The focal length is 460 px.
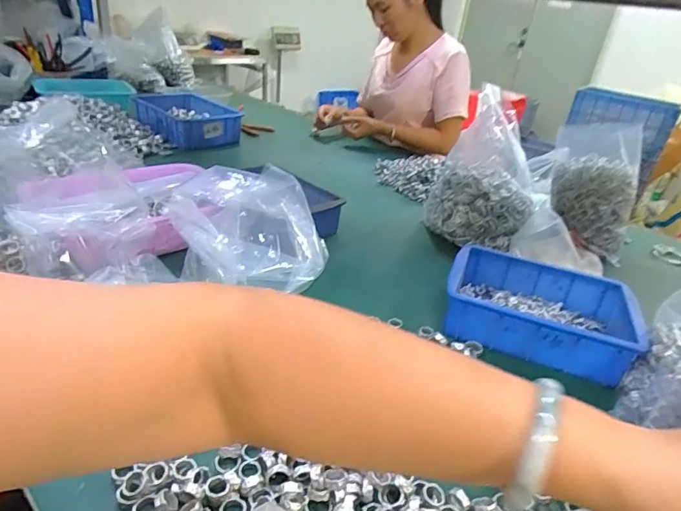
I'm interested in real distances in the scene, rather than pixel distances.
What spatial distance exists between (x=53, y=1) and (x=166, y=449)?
9.044 feet

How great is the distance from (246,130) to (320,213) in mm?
678

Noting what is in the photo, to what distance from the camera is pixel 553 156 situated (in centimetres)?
106.7

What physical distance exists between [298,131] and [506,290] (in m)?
0.891

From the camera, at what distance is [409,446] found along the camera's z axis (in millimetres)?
230

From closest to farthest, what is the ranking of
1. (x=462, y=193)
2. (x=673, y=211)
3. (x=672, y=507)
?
(x=672, y=507), (x=462, y=193), (x=673, y=211)

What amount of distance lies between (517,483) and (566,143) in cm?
100.7

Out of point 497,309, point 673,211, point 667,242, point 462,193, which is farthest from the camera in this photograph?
point 673,211

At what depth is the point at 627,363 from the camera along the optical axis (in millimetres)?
550

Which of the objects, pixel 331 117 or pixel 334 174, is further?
pixel 331 117

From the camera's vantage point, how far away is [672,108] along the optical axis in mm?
2289

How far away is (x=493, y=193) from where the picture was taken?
31.40 inches

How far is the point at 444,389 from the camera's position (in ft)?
0.738

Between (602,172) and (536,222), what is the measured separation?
208 mm

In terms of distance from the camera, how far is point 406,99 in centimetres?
137.5

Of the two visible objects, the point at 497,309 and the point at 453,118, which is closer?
the point at 497,309

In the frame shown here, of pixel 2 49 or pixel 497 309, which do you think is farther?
pixel 2 49

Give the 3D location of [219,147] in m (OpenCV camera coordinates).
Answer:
(-0.335, -0.298, 1.273)

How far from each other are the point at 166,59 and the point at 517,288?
1510 millimetres

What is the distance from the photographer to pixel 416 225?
0.962 meters

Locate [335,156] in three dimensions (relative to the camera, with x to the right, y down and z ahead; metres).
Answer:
(-0.016, -0.280, 1.308)

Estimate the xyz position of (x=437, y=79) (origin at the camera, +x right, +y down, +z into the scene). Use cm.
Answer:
(27.9, -50.3, 131.9)

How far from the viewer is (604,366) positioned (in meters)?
0.561
